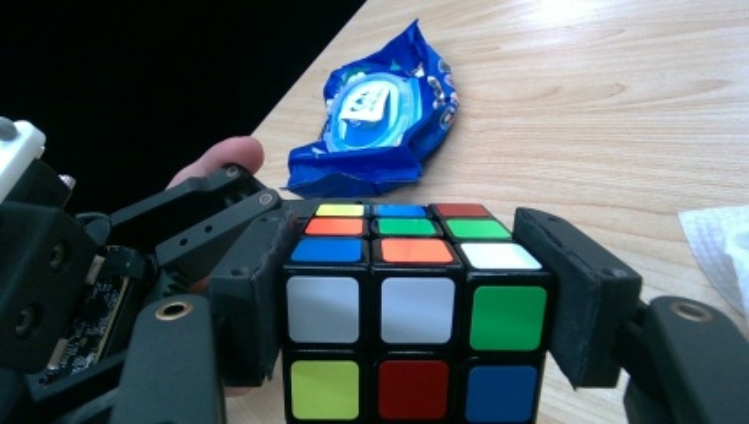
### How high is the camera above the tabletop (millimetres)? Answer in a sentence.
The camera is at 197mm.

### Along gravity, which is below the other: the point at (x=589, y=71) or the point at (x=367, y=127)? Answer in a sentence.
The point at (x=589, y=71) is lower.

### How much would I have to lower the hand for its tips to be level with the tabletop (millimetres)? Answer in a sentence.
I'd estimate 116mm.

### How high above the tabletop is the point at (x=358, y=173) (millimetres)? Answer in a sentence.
It's 31mm up.

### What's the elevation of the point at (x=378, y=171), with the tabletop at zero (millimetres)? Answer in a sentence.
Its height is 31mm.

